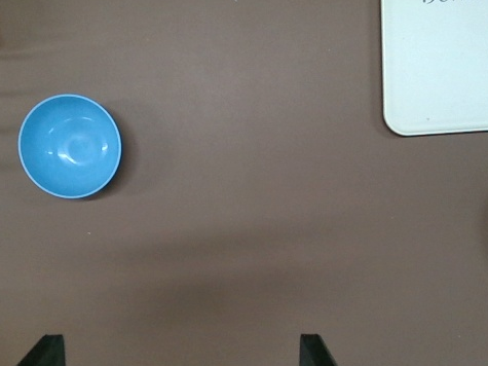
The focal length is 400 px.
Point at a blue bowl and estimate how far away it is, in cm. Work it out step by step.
Position in the image: (69, 139)
Opposite edges: (19, 146), (121, 146)
Apparent span = 121 − 19 = 102 px
True span ≈ 13.2 cm
Distance = focal length × true span / apparent span = 400 × 13.2 / 102 = 51.8 cm
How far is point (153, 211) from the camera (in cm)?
57.0
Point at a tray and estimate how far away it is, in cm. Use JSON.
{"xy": [457, 7], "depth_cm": 54.0}
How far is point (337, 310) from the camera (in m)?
0.582
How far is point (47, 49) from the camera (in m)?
0.549
